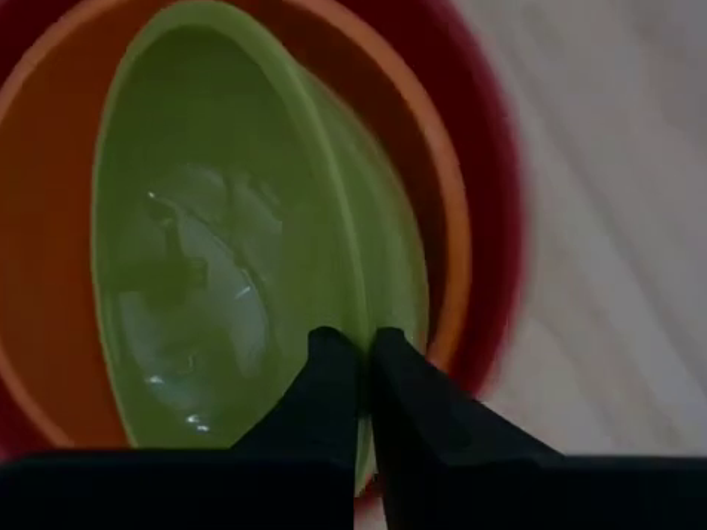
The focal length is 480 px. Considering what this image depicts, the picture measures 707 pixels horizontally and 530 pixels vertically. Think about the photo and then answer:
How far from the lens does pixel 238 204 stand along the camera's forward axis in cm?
15.6

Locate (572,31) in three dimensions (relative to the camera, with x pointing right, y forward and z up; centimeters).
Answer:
(11.7, 27.0, 12.5)

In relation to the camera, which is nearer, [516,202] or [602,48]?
[516,202]

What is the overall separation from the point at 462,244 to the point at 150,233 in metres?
0.118

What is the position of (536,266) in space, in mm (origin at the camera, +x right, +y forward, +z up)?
(99, 272, -1)

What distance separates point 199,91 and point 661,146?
0.238 m

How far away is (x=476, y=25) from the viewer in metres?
0.277

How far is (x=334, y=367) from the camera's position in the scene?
8.5 cm

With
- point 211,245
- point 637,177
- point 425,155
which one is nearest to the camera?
point 211,245

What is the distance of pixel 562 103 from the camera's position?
0.888ft

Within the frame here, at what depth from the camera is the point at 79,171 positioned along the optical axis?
0.781ft

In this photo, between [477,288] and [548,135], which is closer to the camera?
[477,288]

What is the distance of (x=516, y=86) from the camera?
27.4 centimetres

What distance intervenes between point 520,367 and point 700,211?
0.393 ft

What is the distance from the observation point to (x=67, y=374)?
222mm

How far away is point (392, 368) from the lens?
8.6cm

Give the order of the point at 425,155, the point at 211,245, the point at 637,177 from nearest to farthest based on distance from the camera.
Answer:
the point at 211,245, the point at 425,155, the point at 637,177

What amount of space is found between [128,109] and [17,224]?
11.7 centimetres

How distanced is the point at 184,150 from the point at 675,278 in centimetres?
24.9

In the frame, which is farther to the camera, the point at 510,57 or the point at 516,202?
the point at 510,57

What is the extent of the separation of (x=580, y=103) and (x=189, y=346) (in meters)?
0.237

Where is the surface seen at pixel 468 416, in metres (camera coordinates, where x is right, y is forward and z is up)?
(0.016, 0.069, -0.021)

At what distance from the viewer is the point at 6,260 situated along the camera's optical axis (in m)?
0.220
